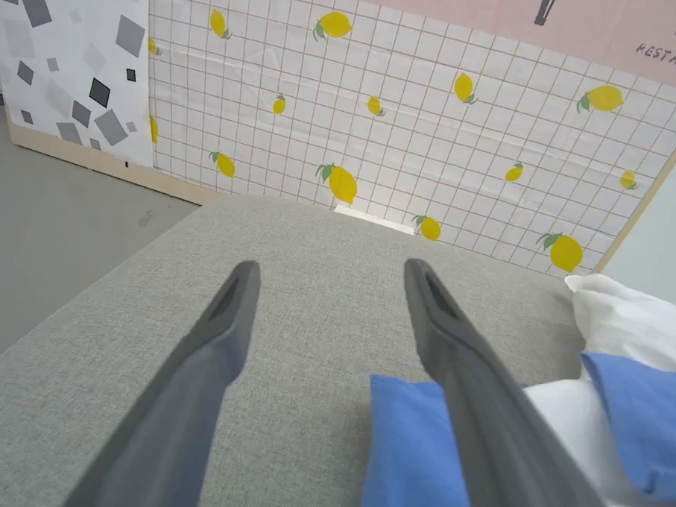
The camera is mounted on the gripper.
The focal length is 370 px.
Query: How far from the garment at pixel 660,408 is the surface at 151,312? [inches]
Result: About 13.4 inches.
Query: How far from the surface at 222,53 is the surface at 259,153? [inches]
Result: About 10.3 inches.
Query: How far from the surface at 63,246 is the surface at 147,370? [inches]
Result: About 33.8 inches.
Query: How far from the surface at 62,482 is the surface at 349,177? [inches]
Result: About 34.8 inches.
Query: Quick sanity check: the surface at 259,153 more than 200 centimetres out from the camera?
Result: Nope.
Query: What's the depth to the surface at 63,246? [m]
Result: About 0.871 metres.
